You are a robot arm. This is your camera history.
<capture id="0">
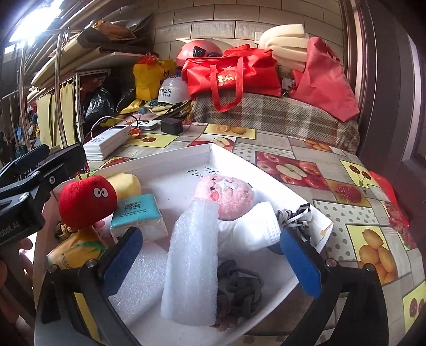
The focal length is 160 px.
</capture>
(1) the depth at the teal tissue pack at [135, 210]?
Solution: 14.4 cm
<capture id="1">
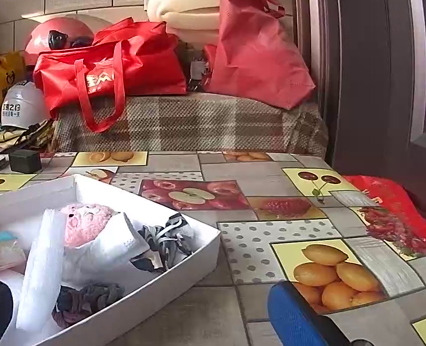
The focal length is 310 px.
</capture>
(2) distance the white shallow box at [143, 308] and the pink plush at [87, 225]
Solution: 11.4 cm
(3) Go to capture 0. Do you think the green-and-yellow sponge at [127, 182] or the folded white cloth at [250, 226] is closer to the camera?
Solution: the folded white cloth
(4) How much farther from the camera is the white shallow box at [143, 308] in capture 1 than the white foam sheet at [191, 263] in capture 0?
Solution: 11.5 cm
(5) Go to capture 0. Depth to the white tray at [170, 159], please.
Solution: 27.2 cm
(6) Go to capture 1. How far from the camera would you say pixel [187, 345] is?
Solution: 19.5 cm
